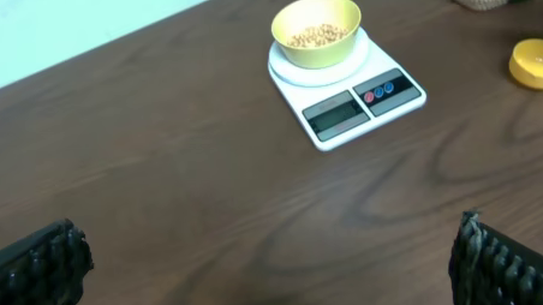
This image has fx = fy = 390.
**Question:** If the gripper were to line up with the white scale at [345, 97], would it shift left or right?
a. right
b. left
**Answer:** a

**Question:** Tell me the distance from the viewpoint to the white scale.
a. 19.5 inches
b. 40.0 inches
**Answer:** a

